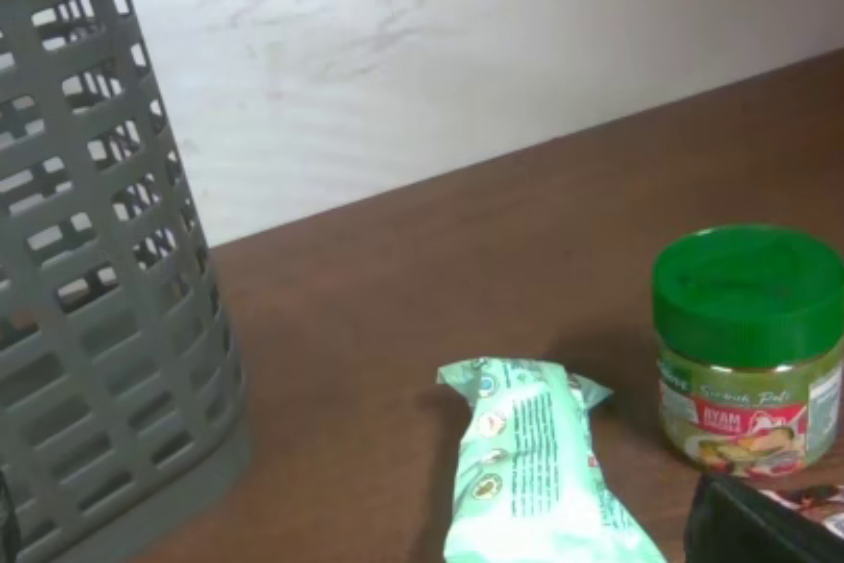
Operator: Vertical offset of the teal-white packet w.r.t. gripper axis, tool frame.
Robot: You need 11.7 centimetres down.
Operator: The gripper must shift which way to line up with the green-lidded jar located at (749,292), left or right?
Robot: Should be right.
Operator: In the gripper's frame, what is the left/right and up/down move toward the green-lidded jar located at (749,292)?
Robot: Go 14.6 centimetres right and 4.4 centimetres down.
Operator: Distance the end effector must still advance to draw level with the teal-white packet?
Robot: Still 10.8 centimetres.
